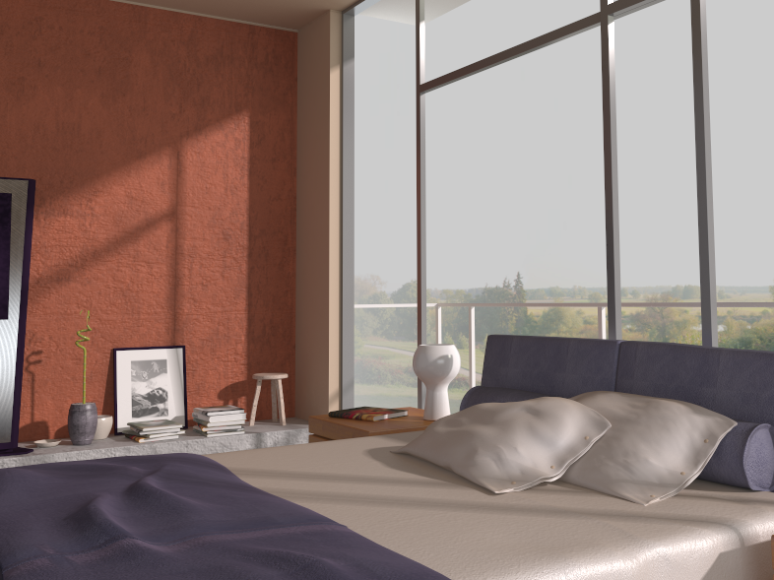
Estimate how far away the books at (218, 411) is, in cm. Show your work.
Endpoints: (192, 411), (245, 411)
Actual span: about 34.0 cm
Apparent span = 245 - 192 = 53 px
Focal length: about 870 px
Depth = focal length * actual span / apparent span = 870 * 34.0 / 53 = 558.1 cm
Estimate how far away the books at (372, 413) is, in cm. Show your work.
Endpoints: (329, 412), (407, 415)
Actual span: about 36.8 cm
Apparent span = sqrt((407 - 329)^2 + (415 - 412)^2) = 78 px
Depth = focal length * actual span / apparent span = 870 * 36.8 / 78 = 410.5 cm
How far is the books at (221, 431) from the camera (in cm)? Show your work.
Endpoints: (193, 430), (245, 431)
Actual span: about 33.5 cm
Apparent span = sqrt((245 - 193)^2 + (431 - 430)^2) = 52 px
Depth = focal length * actual span / apparent span = 870 * 33.5 / 52 = 560.5 cm
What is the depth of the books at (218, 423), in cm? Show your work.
Endpoints: (192, 421), (245, 422)
Actual span: about 34.0 cm
Apparent span = sqrt((245 - 192)^2 + (422 - 421)^2) = 53 px
Depth = focal length * actual span / apparent span = 870 * 34.0 / 53 = 558.1 cm
